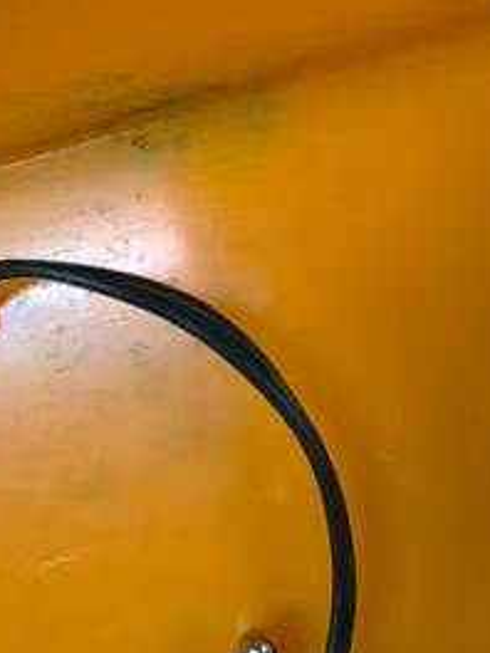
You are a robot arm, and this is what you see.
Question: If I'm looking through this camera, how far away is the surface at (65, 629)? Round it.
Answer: 11 centimeters.

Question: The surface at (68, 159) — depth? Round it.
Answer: 11 centimeters.

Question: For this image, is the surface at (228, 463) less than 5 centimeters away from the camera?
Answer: Nope.

